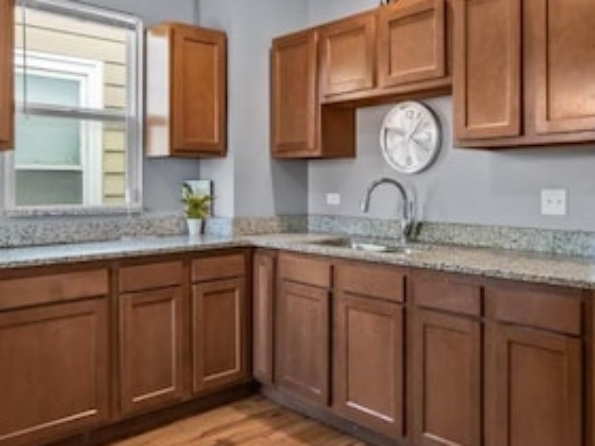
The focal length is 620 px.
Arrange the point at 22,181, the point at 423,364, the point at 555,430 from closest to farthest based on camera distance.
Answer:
the point at 555,430 → the point at 423,364 → the point at 22,181

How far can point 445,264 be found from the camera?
2.56 meters

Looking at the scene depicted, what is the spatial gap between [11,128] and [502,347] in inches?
98.4

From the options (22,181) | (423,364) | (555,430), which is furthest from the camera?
(22,181)

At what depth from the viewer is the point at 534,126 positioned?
2.64 meters

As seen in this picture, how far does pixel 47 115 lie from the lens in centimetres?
362

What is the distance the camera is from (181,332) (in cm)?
338

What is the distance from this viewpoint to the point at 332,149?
154 inches

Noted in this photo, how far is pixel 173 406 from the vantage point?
11.2ft

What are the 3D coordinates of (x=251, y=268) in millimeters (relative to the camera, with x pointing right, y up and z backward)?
(-255, -257, -3677)

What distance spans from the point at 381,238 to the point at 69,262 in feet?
5.81

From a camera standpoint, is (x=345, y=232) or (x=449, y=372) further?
(x=345, y=232)

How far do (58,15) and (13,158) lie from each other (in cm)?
87

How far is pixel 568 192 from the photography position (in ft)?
9.23

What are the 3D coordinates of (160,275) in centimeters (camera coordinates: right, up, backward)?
(-69, -26, -326)

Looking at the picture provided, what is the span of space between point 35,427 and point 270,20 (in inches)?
108

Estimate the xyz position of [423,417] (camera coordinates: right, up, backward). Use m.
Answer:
(0.56, -0.84, -2.74)

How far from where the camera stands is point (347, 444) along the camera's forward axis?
3.11m

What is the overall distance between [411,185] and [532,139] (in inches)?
39.8

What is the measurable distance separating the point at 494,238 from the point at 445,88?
2.72ft

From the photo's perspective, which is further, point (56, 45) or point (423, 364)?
point (56, 45)

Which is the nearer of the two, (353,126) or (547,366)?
(547,366)

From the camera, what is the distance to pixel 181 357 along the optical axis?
133 inches
